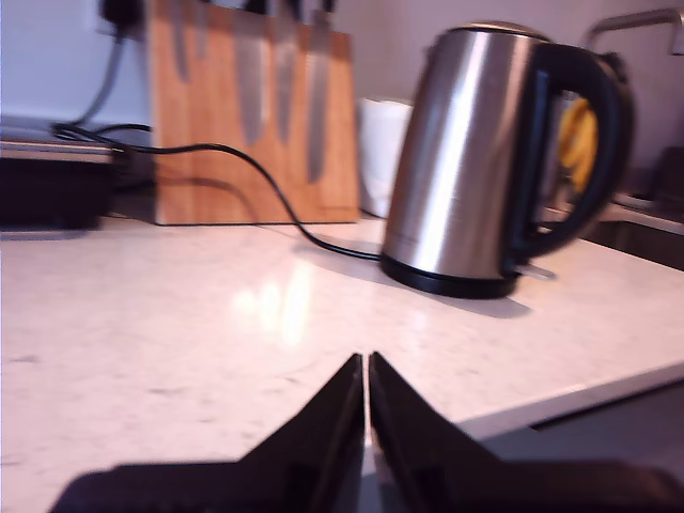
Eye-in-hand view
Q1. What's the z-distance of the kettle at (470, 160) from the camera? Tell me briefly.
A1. Seen from the camera, the kettle at (470, 160) lies at a depth of 0.429 metres.

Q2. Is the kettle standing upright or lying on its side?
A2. The kettle is standing upright.

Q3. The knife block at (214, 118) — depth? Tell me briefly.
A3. Seen from the camera, the knife block at (214, 118) lies at a depth of 0.619 metres.

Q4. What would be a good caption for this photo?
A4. A shiny metal kettle and a wooden knife block on a pale speckled kitchen counter.

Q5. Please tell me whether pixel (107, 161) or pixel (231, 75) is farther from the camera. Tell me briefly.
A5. Between pixel (107, 161) and pixel (231, 75), the object deeper in the scene is pixel (231, 75).

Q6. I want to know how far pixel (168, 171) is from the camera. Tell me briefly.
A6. Pixel (168, 171) appears at a camera distance of 0.595 metres.

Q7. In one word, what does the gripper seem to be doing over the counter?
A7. Reaching

